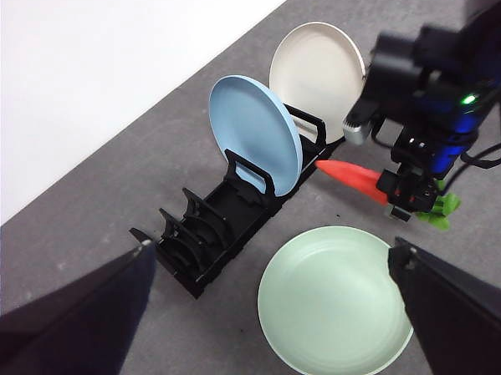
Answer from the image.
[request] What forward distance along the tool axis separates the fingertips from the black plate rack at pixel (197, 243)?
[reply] 14in
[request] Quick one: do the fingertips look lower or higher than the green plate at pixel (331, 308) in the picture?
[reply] higher
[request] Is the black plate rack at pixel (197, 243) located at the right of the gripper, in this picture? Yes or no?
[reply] no
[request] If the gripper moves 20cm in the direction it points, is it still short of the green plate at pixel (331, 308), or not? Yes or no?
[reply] yes
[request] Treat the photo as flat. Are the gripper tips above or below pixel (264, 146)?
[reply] below
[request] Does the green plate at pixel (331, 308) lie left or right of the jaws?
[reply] right
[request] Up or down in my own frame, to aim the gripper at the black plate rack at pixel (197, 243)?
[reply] down
